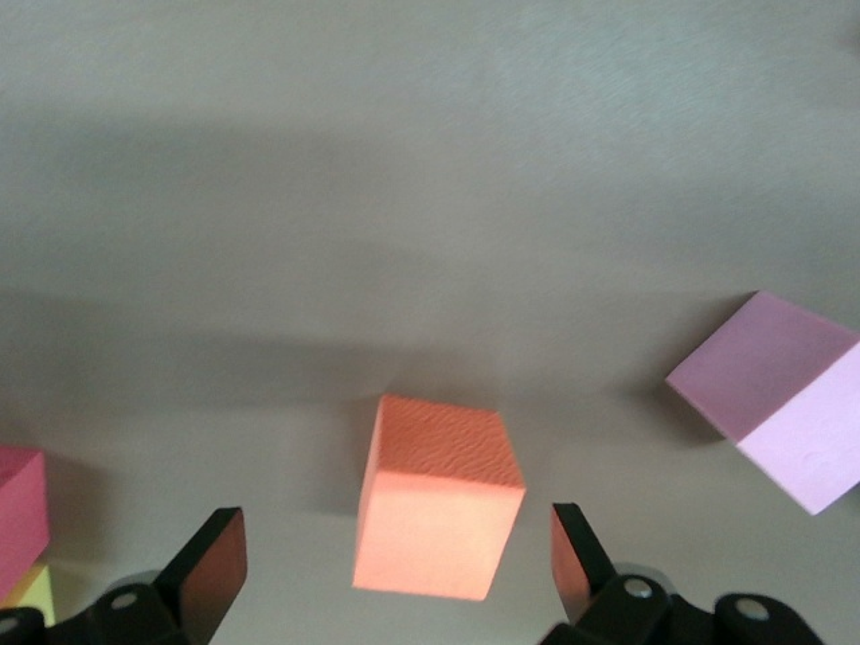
One person says the red block seen at [22, 464] is left of the orange block seen at [444, 489] in the camera view; another says right. Which word did the mistaken person use: left or right? Return JSON.
=> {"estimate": "right"}
Looking at a transparency of this image from its reverse side, is the red block seen at [22, 464] to the left or right? Return JSON.
=> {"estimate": "right"}
